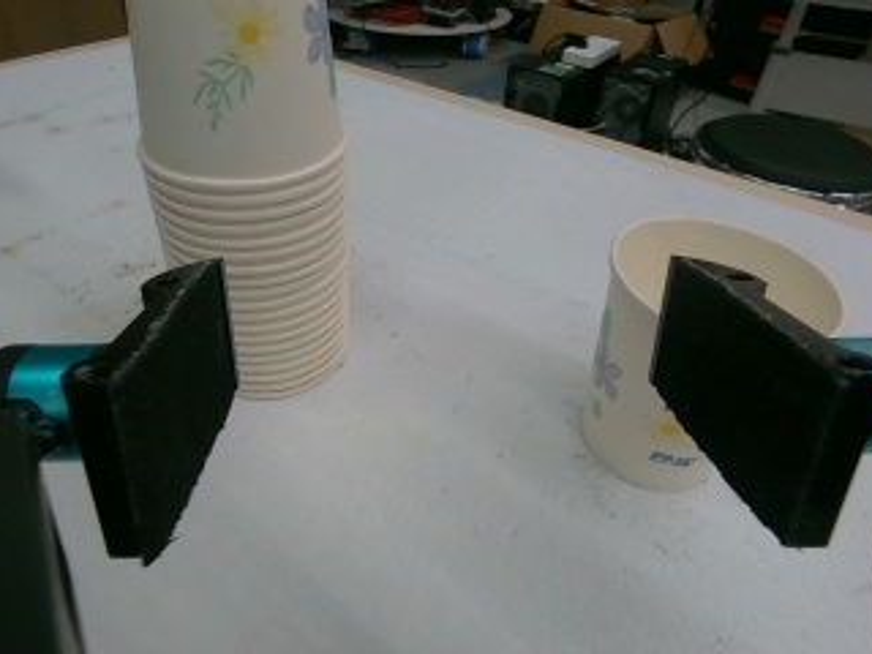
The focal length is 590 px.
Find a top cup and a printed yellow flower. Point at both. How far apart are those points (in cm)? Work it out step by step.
Top cup: at (230, 55), depth ≈ 16.5 cm
Printed yellow flower: at (252, 28), depth ≈ 16.2 cm
Offset in the image plane ≈ 0.9 cm
Depth offset = 16.5 − 16.2 = 0.3 cm
Straight-line distance = √(offset in the image plane² + depth offset²) = √(0.9² + 0.3²) = 0.9 cm
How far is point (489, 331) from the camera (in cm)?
28.5
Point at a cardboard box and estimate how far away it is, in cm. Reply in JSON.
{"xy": [660, 31], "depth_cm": 222.9}
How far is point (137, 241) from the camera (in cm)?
33.6
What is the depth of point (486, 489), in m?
0.217
